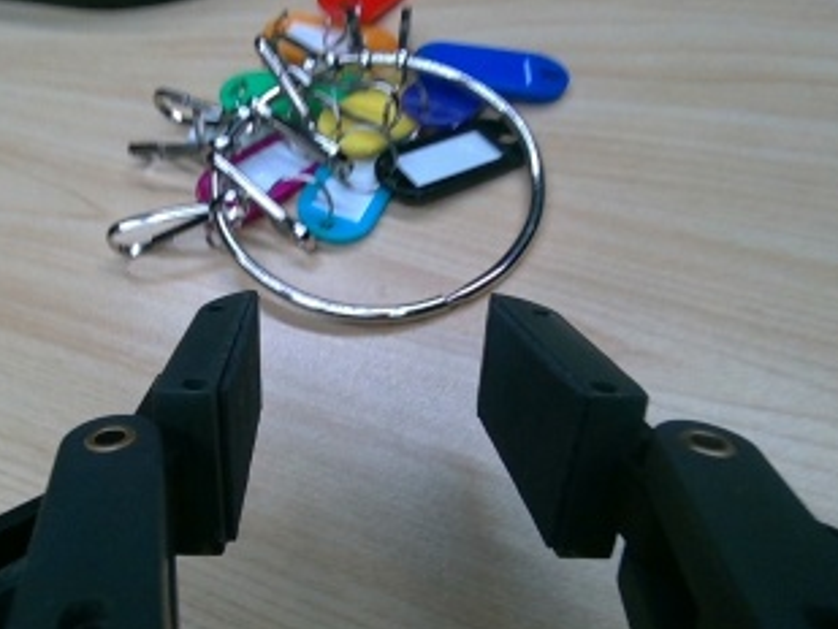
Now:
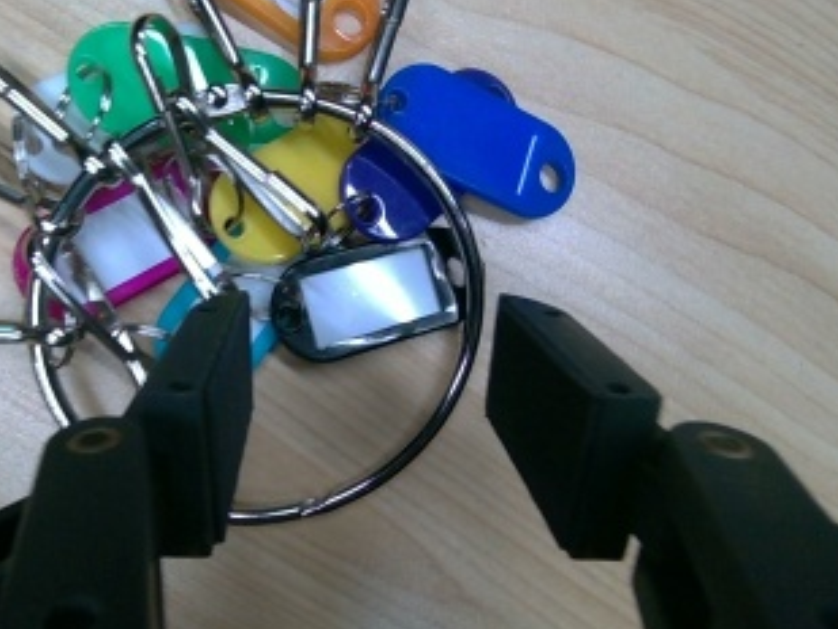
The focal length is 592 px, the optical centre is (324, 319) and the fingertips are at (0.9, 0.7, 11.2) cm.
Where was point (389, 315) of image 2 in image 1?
[466, 166]
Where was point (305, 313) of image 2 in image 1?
[404, 175]
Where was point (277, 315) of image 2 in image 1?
[384, 177]
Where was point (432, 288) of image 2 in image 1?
[492, 148]
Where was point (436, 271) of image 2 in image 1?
[492, 140]
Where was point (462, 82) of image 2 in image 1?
[464, 40]
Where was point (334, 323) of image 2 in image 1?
[428, 176]
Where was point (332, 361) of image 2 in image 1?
[433, 202]
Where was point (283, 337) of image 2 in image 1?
[392, 191]
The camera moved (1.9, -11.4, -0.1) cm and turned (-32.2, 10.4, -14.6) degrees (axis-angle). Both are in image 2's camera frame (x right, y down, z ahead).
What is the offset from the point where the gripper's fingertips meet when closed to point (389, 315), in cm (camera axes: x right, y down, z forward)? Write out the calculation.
Same point in image 1: (466, 166)
Lens distortion: small
With the camera's turn undone = (466, 166) rotated by (32.2, -10.4, 14.6) degrees = (482, -236)
Parallax in y = -236 - 315 = -551 px
Pixels from centre = -236 - 319 = -555 px
Depth = (focal length × move down - pixels from centre × move ahead) / parallax = (592 × (-11.4) - (-555) × (-0.1)) / (-551) = (-6748.8 - 55.5) / (-551) = -6804.3 / (-551) = 12.3 cm
Right of the camera = (x - centre x) × depth / focal length = (389 - 324) × 12.3 / 592 = 1.4 cm
Down from the camera = (y - centre y) × depth / focal length = (315 - 319) × 12.3 / 592 = -0.1 cm
From the fingertips = (right, down, depth) - fingertips = (1.4, -0.1, 12.3) - (0.9, 0.7, 11.2) = (0.5, -0.8, 1.1) cm
Between the fingers? maybe
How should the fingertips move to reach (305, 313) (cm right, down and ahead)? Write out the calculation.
Same point in image 1: (404, 175)
Lens distortion: small
With the camera's turn undone = (404, 175) rotated by (32.2, -10.4, 14.6) degrees = (403, -255)
Parallax in y = -255 - 313 = -568 px
Pixels from centre = -255 - 319 = -574 px
Depth = (focal length × move down - pixels from centre × move ahead) / parallax = (592 × (-11.4) - (-574) × (-0.1)) / (-568) = (-6748.8 - 57.4) / (-568) = -6806.2 / (-568) = 12.0 cm
Right of the camera = (x - centre x) × depth / focal length = (305 - 324) × 12.0 / 592 = -0.4 cm
Down from the camera = (y - centre y) × depth / focal length = (313 - 319) × 12.0 / 592 = -0.1 cm
From the fingertips = (right, down, depth) - fingertips = (-0.4, -0.1, 12.0) - (0.9, 0.7, 11.2) = (-1.3, -0.8, 0.8) cm
Between the fingers? maybe
